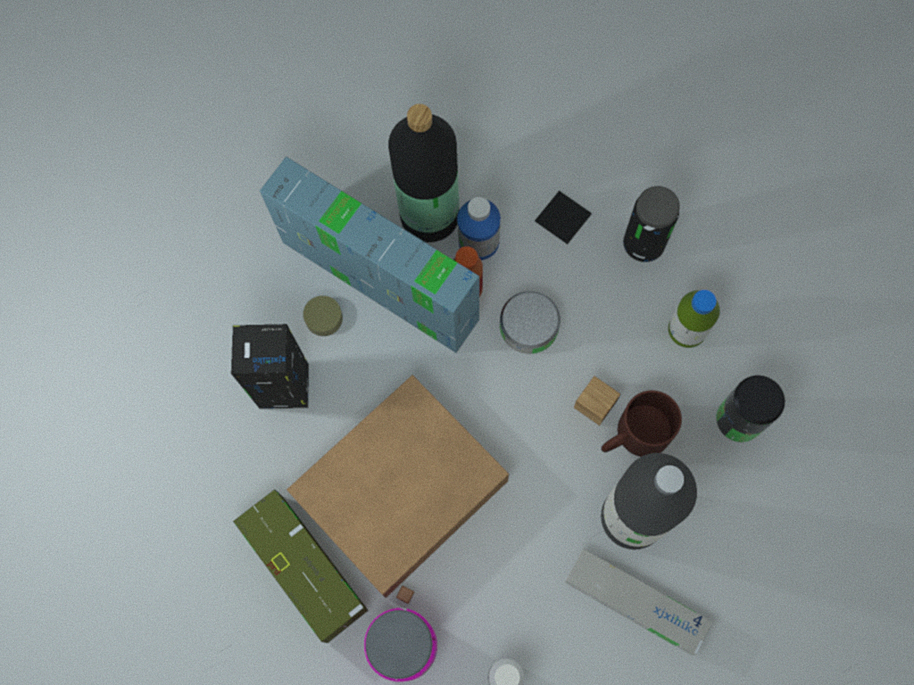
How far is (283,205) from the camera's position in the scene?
1484 millimetres

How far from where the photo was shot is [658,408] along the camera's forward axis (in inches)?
62.25

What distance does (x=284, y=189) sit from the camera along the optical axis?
4.886 feet

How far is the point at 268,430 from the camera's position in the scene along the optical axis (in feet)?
5.224

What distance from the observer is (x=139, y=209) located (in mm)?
1690

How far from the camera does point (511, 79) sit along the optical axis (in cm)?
174.0

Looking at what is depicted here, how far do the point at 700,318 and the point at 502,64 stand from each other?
1.718 feet

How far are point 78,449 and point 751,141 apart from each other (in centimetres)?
107.3

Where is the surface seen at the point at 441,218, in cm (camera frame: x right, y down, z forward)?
(-2.2, -17.3, 159.3)

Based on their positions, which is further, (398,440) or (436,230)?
(436,230)

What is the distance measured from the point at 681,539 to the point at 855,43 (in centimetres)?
81.5

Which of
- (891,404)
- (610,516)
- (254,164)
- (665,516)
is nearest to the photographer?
(665,516)

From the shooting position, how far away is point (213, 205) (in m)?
1.690

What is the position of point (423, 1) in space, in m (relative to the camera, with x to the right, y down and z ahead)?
(-0.052, -0.534, 1.781)

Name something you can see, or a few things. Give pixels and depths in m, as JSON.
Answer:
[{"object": "can", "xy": [529, 322], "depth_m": 1.593}]

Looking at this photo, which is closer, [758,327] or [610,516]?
[610,516]

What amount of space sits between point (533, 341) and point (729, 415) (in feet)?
0.931

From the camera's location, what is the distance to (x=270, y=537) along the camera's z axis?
4.872ft
